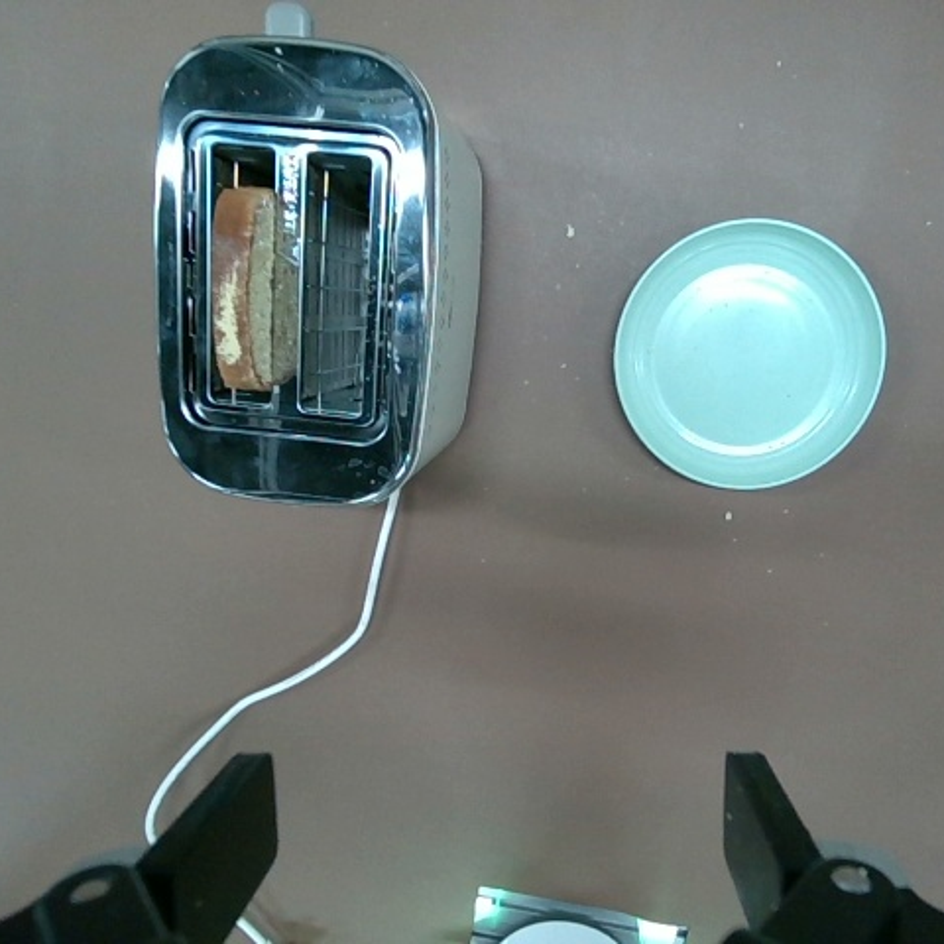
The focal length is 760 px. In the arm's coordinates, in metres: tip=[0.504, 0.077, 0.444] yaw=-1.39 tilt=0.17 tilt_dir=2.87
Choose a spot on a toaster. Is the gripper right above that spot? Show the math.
Toaster: at (311, 118)
Where the gripper would land: (580, 422)
Offset right in the image ≈ -0.130 m
Offset up in the image ≈ 0.189 m
Image right, in the arm's axes = (cos(yaw), sin(yaw)) = (cos(-1.39), sin(-1.39)) = (0.180, -0.984)
Image up, in the arm's axes = (-sin(yaw), cos(yaw)) = (0.984, 0.180)
Move = offset right × image right + offset up × image up = -0.130 × (0.180, -0.984) + 0.189 × (0.984, 0.180) = (0.163, 0.162) m
Target = tip + move = (0.504, 0.077) + (0.163, 0.162) = (0.667, 0.239) m
Distance to move = √(0.163² + 0.162²) = 0.230 m
Lined up (within 0.02 m)? 0.230 ≥ 0.02, so no
